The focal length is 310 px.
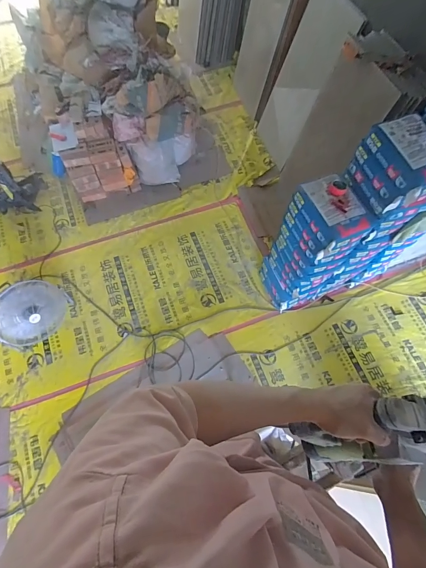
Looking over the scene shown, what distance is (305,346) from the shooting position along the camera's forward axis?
2.294 meters

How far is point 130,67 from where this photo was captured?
7.958ft

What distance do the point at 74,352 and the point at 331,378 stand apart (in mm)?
1888

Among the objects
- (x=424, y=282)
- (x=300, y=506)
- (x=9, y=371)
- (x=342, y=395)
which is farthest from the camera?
(x=424, y=282)

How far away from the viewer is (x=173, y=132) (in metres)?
2.598

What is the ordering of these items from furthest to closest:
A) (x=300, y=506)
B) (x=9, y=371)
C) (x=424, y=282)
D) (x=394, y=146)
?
1. (x=424, y=282)
2. (x=9, y=371)
3. (x=394, y=146)
4. (x=300, y=506)

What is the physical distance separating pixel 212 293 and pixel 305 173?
1.158m

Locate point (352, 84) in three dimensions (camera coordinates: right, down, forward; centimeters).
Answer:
(81.0, -115.7, 193.2)

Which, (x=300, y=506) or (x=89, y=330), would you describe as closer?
(x=300, y=506)

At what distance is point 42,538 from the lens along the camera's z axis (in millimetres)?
144

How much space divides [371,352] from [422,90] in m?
1.612

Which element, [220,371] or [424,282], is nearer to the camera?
[220,371]

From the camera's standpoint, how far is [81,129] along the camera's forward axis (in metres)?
2.453

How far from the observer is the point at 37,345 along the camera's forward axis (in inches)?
87.10

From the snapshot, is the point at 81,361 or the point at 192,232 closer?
the point at 81,361

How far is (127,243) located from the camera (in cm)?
261.6

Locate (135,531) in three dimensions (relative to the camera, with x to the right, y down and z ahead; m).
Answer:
(-0.039, 0.123, 0.143)

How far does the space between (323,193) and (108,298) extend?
1.705 meters

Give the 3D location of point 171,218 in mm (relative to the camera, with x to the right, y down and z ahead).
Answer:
(-373, -568, 2748)

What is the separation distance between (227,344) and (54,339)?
4.267 feet

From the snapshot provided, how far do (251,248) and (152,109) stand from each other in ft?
4.437

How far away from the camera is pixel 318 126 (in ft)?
7.368

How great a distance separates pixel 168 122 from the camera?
256.8 cm
